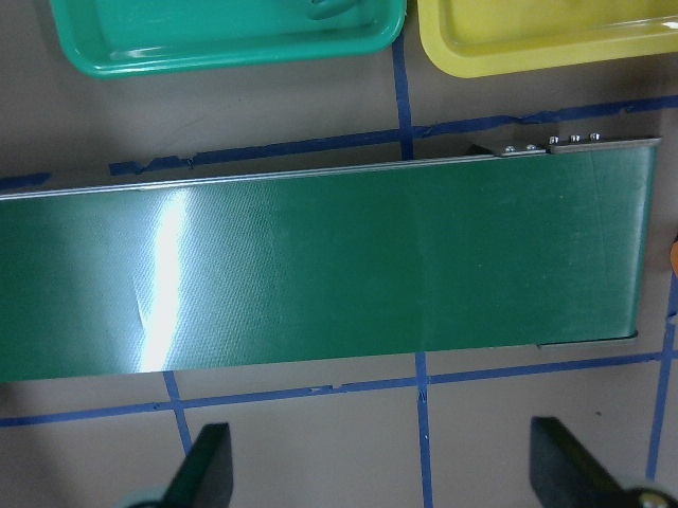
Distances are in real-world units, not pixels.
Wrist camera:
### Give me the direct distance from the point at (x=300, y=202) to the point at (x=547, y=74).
8.7 in

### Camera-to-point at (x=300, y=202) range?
13.7 in

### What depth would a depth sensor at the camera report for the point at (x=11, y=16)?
14.6 in

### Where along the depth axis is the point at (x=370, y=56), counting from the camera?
15.0 in

